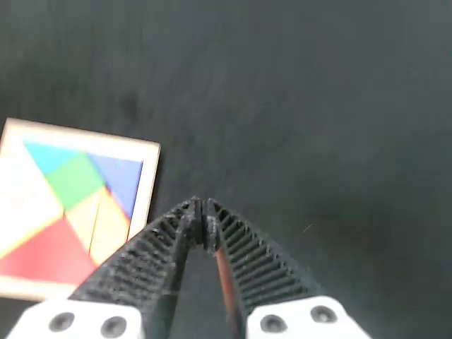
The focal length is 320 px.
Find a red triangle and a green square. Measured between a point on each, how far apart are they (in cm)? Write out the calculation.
Red triangle: pixel (54, 257), depth ≈ 24.3 cm
Green square: pixel (75, 179), depth ≈ 25.8 cm
Offset across the image ≈ 5.9 cm
Depth offset = 25.8 − 24.3 = 1.5 cm
Total distance = √(offset across the image² + depth offset²) = √(5.9² + 1.5²) = 6.1 cm
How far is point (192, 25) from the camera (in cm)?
31.0
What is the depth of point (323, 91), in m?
0.31
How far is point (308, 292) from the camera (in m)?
0.09
